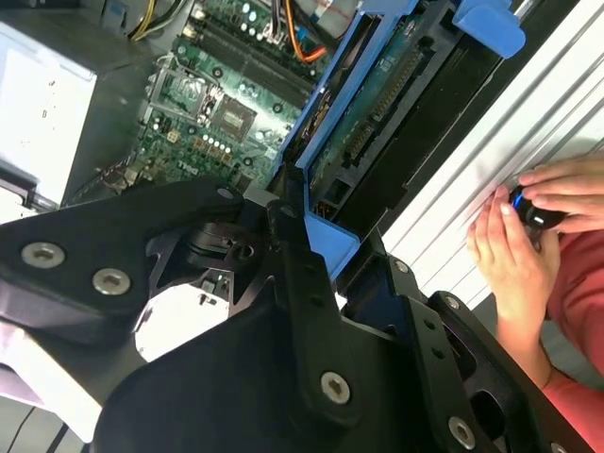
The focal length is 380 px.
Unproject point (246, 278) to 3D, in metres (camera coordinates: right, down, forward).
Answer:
(-0.015, 0.016, 0.108)

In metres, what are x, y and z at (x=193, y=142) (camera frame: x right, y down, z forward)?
(-0.127, -0.099, 0.449)

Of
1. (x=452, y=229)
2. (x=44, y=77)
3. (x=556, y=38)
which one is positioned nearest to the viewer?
(x=44, y=77)

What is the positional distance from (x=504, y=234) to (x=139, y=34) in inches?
18.57

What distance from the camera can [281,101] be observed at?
421 millimetres

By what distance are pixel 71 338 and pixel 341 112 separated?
0.375ft

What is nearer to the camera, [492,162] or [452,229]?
[492,162]

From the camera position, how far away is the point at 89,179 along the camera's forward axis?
0.377 meters

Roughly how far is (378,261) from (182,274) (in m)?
0.061

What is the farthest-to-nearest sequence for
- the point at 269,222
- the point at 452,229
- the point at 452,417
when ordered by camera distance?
the point at 452,229
the point at 269,222
the point at 452,417

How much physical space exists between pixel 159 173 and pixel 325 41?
261mm

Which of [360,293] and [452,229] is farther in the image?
[452,229]

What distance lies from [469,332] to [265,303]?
2.41 inches

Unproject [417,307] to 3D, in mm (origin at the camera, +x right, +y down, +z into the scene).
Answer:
(31, 21, 97)

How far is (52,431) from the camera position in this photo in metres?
1.326

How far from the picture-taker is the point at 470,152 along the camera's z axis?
0.458m

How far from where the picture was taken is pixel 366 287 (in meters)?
0.121

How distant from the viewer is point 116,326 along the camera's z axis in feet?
0.208

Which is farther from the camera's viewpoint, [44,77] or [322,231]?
[44,77]

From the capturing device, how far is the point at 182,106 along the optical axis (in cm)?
42.7

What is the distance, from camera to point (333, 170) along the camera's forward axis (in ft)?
0.424

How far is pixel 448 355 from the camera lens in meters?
0.085

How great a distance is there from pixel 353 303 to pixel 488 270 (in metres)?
0.449
